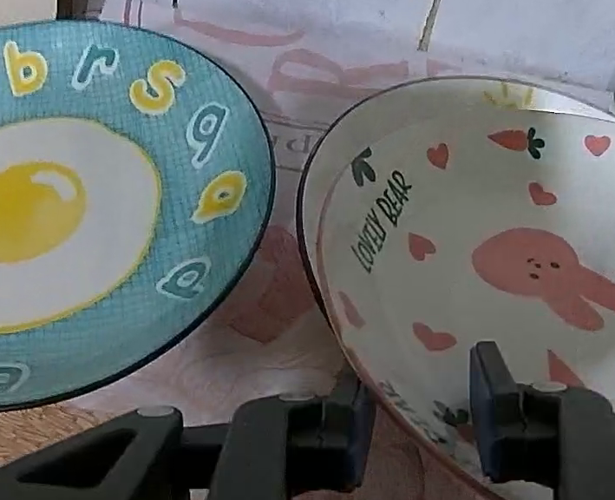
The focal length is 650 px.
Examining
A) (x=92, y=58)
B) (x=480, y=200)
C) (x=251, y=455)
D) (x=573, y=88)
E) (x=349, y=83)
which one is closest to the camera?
(x=251, y=455)

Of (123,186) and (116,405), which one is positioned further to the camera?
(123,186)

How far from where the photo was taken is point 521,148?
23.9 centimetres

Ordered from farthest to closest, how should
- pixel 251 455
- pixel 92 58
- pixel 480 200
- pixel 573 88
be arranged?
pixel 573 88 → pixel 92 58 → pixel 480 200 → pixel 251 455

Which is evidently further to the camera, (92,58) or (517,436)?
(92,58)

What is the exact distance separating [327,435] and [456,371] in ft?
0.257

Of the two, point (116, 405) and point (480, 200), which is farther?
point (480, 200)

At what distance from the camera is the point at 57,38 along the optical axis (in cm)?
28.3

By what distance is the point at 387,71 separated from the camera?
34.3cm

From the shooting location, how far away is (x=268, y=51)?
1.113 ft

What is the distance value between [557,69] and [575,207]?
6.90 inches

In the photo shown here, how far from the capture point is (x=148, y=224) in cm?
24.4

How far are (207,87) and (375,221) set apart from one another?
11.1 centimetres

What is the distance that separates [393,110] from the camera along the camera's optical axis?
259 millimetres

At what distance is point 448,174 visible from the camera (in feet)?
0.739

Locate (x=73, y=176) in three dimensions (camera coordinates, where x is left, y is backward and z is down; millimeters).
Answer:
(97, -255, -29)

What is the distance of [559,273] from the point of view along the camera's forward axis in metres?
0.211

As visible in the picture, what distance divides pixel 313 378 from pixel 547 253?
0.301 ft

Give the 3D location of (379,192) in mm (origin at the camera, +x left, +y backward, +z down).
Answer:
(-23, -208, -19)

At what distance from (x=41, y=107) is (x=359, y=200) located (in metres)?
0.169

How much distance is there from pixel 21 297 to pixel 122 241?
0.044 metres

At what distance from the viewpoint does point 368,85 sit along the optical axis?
332 mm

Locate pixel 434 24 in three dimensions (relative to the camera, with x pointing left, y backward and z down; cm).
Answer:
(-7.2, -35.9, -13.1)
